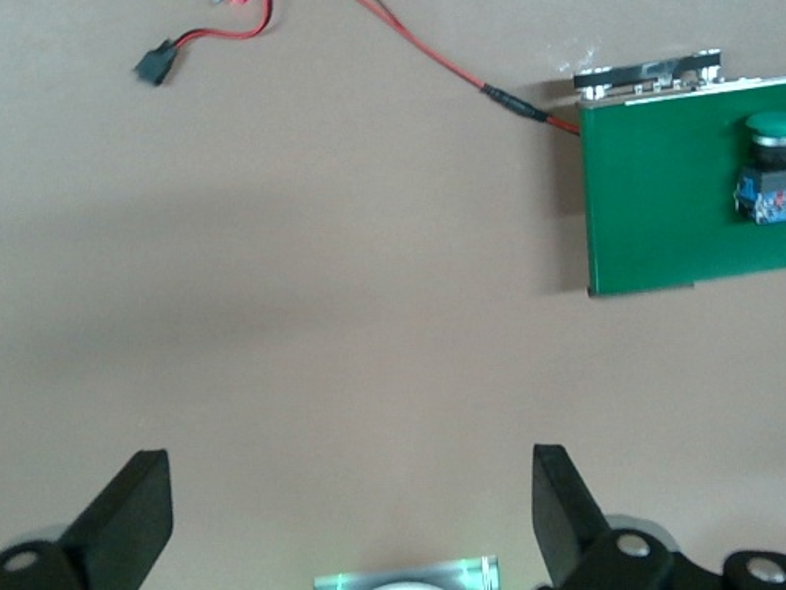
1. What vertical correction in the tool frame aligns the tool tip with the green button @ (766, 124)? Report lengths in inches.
5 in up.
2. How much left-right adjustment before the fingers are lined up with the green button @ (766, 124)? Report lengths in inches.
11 in to the right.
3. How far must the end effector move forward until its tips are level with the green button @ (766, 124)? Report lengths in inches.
11 in.
